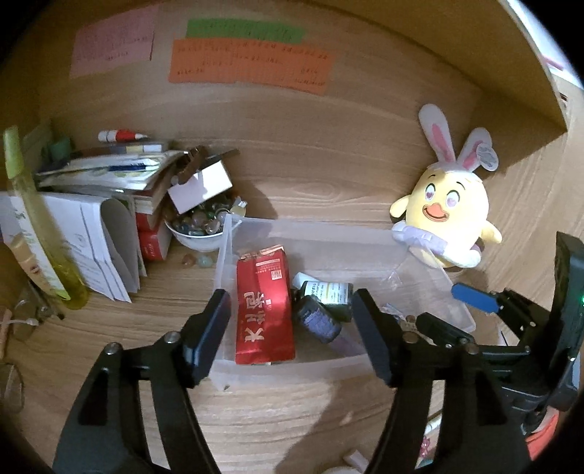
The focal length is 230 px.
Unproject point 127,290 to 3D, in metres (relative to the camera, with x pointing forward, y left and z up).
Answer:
(0.195, 0.182, -0.060)

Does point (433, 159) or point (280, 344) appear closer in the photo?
point (280, 344)

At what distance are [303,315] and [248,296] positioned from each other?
63 mm

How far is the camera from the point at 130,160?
0.551ft

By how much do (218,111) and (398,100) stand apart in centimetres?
26.8

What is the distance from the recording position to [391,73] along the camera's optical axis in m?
0.24

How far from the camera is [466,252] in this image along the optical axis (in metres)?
0.26

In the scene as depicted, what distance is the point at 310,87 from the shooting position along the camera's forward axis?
250 mm

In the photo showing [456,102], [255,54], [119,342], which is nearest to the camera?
[119,342]

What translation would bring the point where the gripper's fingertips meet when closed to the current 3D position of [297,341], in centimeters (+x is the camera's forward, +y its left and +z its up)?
(8.4, -0.6, -7.4)

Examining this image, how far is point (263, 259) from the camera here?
0.797ft

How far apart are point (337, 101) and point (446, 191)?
8.34 inches

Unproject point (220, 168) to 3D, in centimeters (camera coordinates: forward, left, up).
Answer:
(23.4, 7.9, 7.5)

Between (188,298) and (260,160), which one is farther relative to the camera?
(260,160)

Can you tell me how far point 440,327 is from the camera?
5.15 inches

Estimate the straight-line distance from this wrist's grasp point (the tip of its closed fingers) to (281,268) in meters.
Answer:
0.10

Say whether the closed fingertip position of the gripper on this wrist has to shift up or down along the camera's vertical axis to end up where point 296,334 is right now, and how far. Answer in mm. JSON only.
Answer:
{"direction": "down", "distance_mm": 69}

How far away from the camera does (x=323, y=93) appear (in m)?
0.26

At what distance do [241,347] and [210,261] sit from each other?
0.13 m

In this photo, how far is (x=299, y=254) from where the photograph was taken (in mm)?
278

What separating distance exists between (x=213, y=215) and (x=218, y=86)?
0.17 m

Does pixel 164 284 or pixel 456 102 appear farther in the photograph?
pixel 456 102

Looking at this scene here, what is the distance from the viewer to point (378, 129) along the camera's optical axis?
304 millimetres

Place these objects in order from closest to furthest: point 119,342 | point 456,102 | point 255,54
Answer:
point 119,342, point 255,54, point 456,102

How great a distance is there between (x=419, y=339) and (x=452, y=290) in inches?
6.75

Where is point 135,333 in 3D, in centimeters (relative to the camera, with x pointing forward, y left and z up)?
(17.7, 16.4, -10.3)

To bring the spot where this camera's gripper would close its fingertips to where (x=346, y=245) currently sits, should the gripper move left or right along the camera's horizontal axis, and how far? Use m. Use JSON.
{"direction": "right", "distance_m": 0.069}
